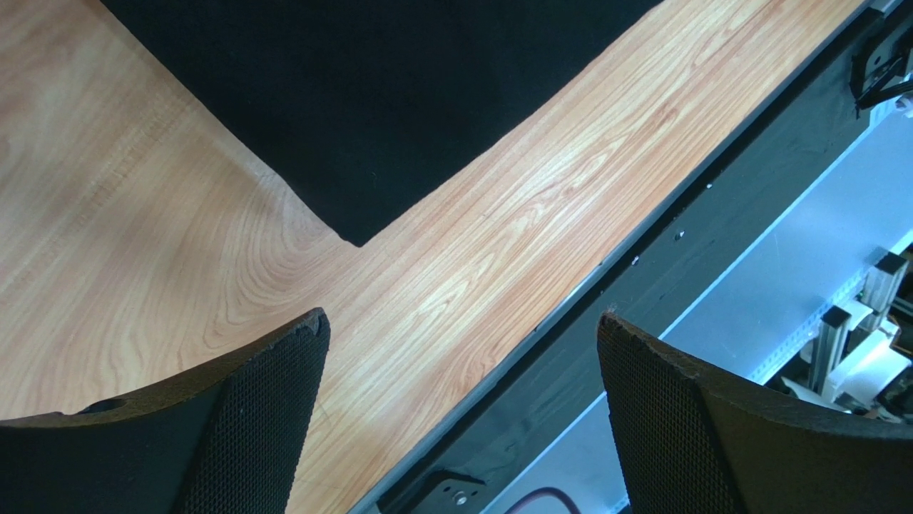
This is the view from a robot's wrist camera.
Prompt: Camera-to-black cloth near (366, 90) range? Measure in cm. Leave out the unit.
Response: 14.9

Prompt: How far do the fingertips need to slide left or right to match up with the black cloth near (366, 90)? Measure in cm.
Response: left by 3.1

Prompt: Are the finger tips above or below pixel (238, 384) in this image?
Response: above

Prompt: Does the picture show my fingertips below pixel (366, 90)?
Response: yes

